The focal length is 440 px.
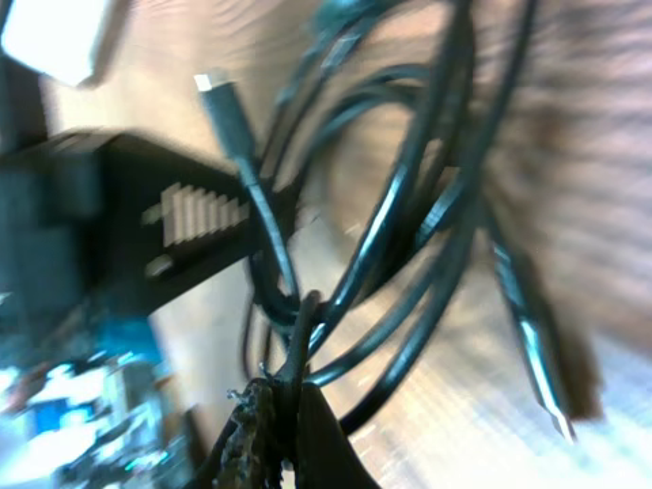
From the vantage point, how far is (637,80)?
0.296 feet

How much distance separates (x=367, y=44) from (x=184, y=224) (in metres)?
0.095

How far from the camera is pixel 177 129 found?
432 mm

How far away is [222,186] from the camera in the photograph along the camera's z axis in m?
0.170

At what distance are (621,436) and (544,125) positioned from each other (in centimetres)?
7.2

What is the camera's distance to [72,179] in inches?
4.87

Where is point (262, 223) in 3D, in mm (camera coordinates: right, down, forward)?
(-26, -9, 178)

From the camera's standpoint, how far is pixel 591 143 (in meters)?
0.099

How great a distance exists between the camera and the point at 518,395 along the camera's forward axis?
122mm

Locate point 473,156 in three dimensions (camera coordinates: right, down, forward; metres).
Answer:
(0.039, -0.024, 0.121)

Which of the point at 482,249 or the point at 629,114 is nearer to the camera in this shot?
the point at 629,114

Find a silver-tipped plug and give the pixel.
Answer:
(220, 101)

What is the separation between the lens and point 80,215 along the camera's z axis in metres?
0.127

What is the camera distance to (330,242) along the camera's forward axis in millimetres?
198

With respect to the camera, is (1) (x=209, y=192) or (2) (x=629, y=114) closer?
(2) (x=629, y=114)

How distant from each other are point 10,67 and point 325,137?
115 mm

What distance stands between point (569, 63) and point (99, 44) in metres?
0.133

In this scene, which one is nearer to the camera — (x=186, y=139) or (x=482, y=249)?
(x=482, y=249)
